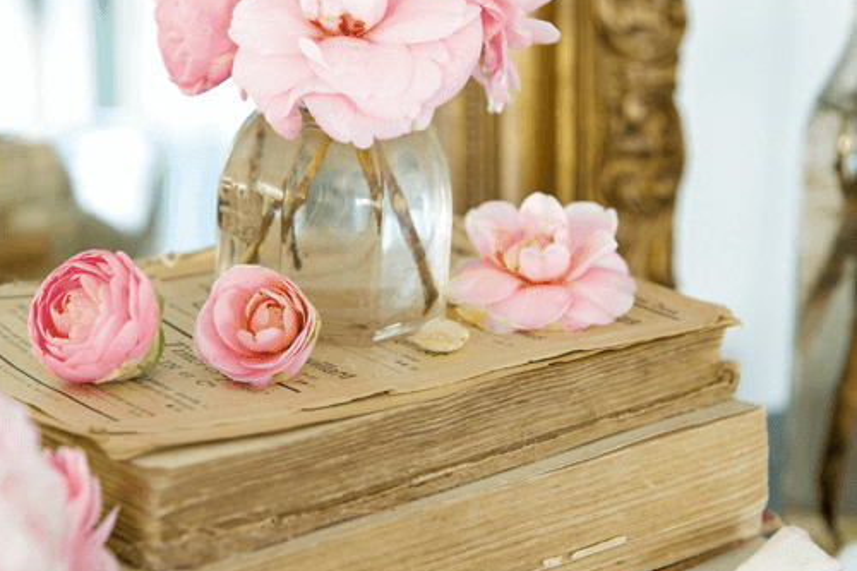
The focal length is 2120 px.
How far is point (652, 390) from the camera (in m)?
0.66
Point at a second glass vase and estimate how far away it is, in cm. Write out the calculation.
Pixel: (341, 223)
Edges: (227, 165), (448, 278)
Span in pixels = √((448 − 227)² + (278 − 165)²) = 248 px
Actual span ≈ 7.6 cm
Depth = focal length × actual span / span in pixels = 2120 × 7.6 / 248 = 65.0 cm
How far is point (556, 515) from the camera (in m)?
0.63
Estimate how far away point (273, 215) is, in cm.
66.2
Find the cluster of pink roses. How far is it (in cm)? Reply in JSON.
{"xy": [345, 7], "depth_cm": 58.4}
